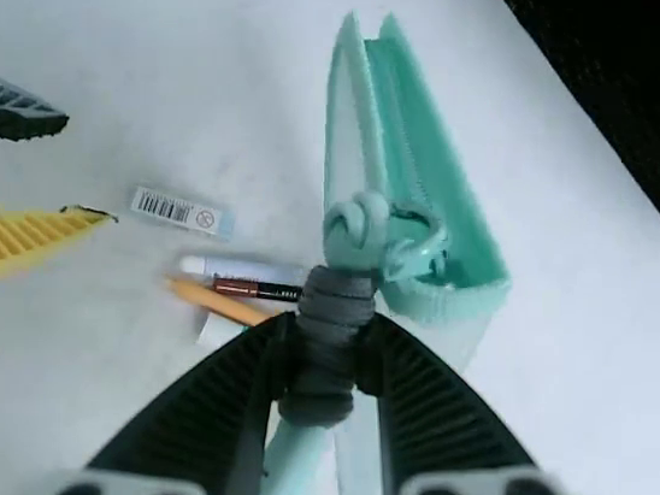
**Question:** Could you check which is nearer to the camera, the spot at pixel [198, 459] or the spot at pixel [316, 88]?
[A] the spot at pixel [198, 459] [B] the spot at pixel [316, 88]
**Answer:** A

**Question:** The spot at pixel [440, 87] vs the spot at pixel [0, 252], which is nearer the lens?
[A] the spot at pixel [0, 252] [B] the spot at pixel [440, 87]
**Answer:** A

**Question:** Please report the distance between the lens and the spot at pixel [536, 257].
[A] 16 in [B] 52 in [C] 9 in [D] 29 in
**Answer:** A

